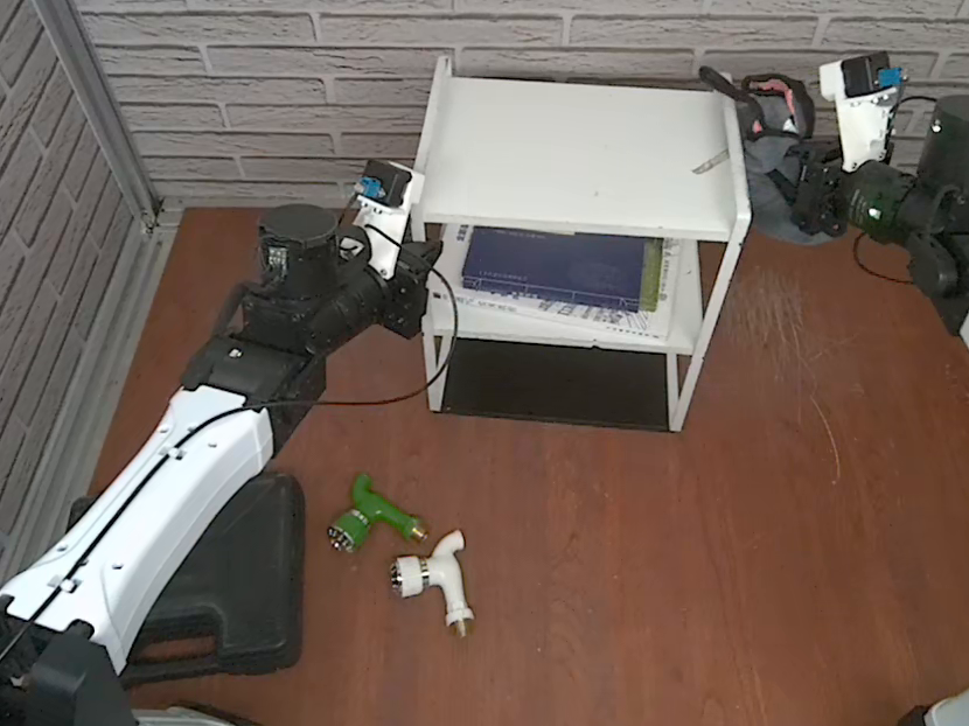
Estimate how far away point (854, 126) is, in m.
0.697
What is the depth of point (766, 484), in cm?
96.3
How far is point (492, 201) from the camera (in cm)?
75.5
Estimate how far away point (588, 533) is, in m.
0.925
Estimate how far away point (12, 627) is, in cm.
43.0
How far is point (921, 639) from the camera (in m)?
0.859
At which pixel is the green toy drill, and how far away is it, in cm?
(369, 507), 92.3 cm
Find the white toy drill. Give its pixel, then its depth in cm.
(411, 576), 85.9 cm
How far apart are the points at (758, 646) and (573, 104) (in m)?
0.575
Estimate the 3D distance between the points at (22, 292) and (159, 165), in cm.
32.0
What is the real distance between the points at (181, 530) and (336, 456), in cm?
48.9
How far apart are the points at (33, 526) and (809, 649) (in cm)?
86.0
